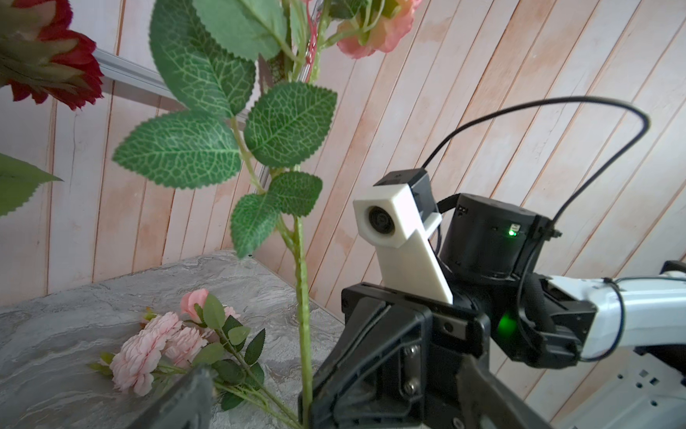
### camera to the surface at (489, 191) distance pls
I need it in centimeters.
Its depth is about 63.1 centimeters.

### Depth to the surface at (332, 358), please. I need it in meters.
The camera is 0.133 meters from the surface at (332, 358).

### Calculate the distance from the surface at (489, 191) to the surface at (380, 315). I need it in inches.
That's roughly 23.2 inches.

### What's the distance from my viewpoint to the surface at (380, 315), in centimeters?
15.3 centimeters, roughly.

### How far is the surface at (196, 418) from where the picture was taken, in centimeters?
Estimated at 8.3 centimeters.

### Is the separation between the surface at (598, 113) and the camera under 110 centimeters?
yes

